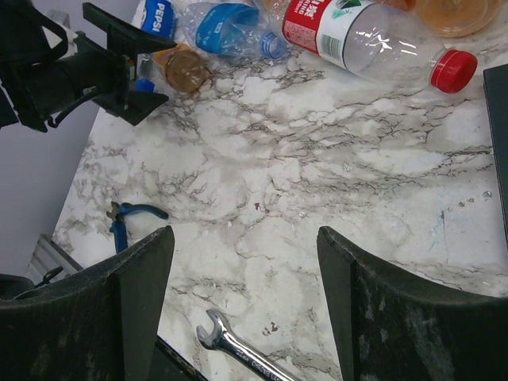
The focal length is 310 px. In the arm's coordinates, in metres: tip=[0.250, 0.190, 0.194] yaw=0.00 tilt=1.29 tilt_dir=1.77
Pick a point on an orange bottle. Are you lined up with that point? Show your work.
Orange bottle: at (452, 17)
Going straight down, the gripper lands at: (363, 267)
Gap right in the picture ≈ 0.116 m
Gap up in the picture ≈ 0.198 m
Picture right, in the arm's axes = (cos(yaw), sin(yaw)) = (cos(0.00), sin(0.00)) = (1.000, 0.000)
Picture up, in the arm's axes = (-sin(yaw), cos(yaw)) = (0.000, 1.000)
Move = gap right × picture right + gap up × picture up = 0.116 × (1.000, 0.000) + 0.198 × (0.000, 1.000) = (0.116, 0.198) m
Target = tip + move = (0.250, 0.190) + (0.116, 0.198) = (0.366, 0.388) m
Distance to move = √(0.116² + 0.198²) = 0.229 m
Lined up (within 0.02 m)? 0.229 ≥ 0.02, so no
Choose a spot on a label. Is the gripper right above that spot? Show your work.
Label: at (316, 24)
Going straight down, the gripper lands at: (363, 267)
Gap right in the picture ≈ 0.007 m (measured in the arm's xy plane; from this camera angle, the point appears left of the landing spot)
Gap up in the picture ≈ 0.233 m
Picture right, in the arm's axes = (cos(yaw), sin(yaw)) = (cos(0.00), sin(0.00)) = (1.000, 0.000)
Picture up, in the arm's axes = (-sin(yaw), cos(yaw)) = (0.000, 1.000)
Move = gap right × picture right + gap up × picture up = 0.007 × (1.000, 0.000) + 0.233 × (0.000, 1.000) = (0.007, 0.233) m
Target = tip + move = (0.250, 0.190) + (0.007, 0.233) = (0.257, 0.423) m
Distance to move = √(0.007² + 0.233²) = 0.233 m
Lined up (within 0.02 m)? 0.233 ≥ 0.02, so no
